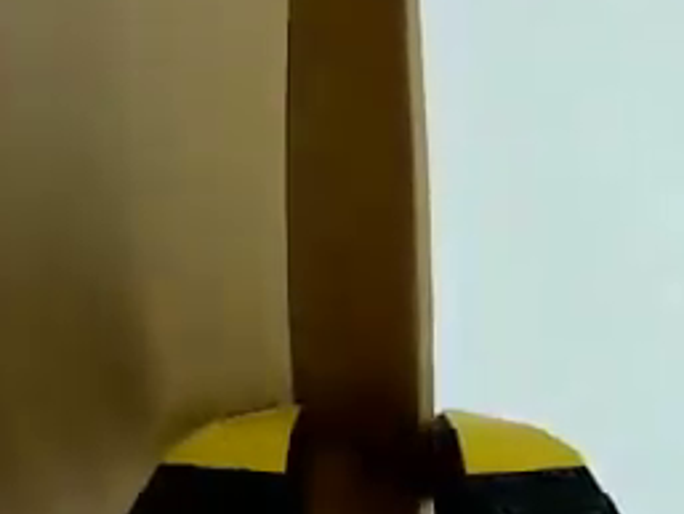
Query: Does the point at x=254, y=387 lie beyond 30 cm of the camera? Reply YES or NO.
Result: NO
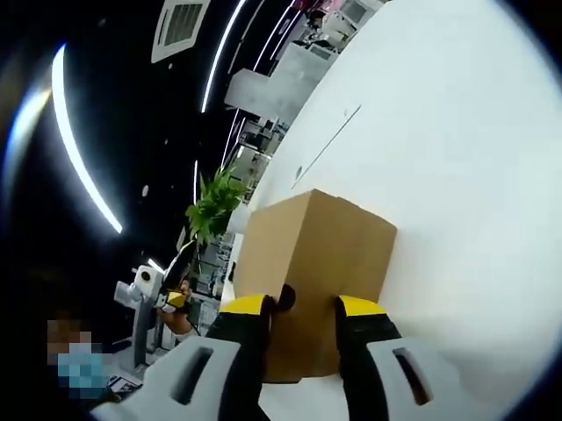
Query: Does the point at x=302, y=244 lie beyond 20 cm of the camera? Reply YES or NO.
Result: NO
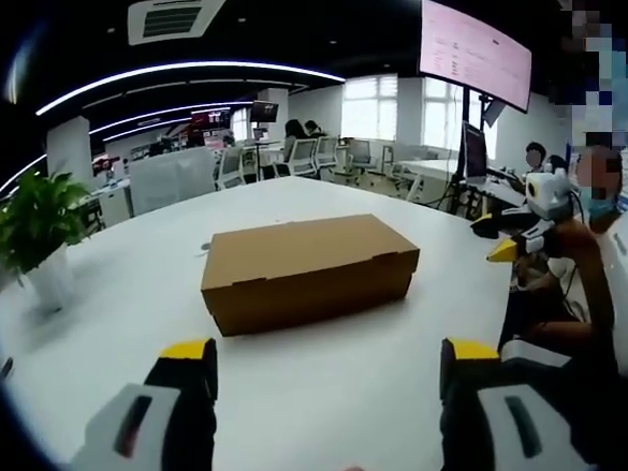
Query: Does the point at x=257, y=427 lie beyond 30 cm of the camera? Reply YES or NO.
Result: NO
